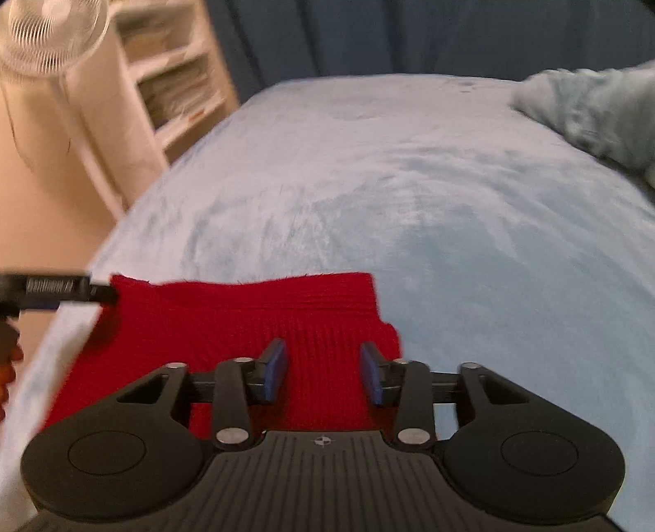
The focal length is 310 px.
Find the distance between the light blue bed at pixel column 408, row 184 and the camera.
That's 39 cm.

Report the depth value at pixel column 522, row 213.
Approximately 32 cm.

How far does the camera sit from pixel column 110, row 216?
About 83 cm from the camera.

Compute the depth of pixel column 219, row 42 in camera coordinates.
88 cm, roughly.

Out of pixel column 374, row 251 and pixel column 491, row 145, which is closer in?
Pixel column 374, row 251, it seems.

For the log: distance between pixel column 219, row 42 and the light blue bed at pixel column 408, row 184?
Straight line: 102 cm.

